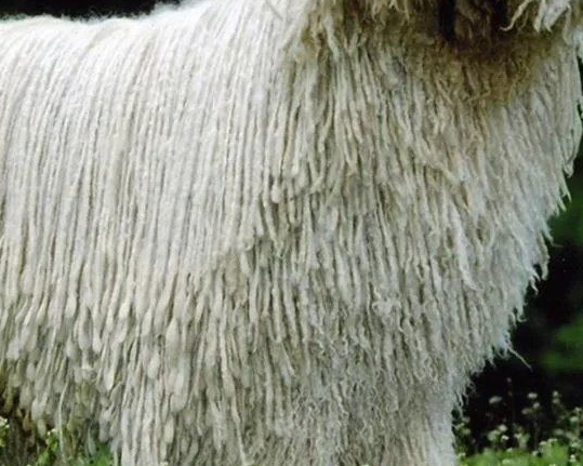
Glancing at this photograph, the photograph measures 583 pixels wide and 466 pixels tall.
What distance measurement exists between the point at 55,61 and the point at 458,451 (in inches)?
95.4

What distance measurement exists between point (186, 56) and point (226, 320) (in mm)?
699

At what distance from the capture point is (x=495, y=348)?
576cm

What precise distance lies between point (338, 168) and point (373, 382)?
1.79ft

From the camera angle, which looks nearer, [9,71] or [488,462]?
[9,71]

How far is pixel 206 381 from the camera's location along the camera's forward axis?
16.9 ft

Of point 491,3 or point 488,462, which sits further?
point 488,462

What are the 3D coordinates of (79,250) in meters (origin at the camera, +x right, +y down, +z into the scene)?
(-0.53, 0.04, 5.26)

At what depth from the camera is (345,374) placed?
5197 millimetres

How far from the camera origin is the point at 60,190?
17.4 feet

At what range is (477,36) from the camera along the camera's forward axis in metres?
5.04

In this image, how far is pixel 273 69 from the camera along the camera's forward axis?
518 centimetres

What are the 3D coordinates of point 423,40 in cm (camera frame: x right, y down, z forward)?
(32, -46, 506)

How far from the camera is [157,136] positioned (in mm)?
5275

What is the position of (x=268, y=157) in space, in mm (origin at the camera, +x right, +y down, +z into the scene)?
(-55, -184, 5132)

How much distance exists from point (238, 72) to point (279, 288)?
1.80 ft

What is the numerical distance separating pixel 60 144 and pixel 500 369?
4.25 metres

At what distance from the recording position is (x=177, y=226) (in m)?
5.19

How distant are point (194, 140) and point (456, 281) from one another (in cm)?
73

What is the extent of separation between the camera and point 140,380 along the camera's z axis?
17.1ft

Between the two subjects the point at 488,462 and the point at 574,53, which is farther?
the point at 488,462
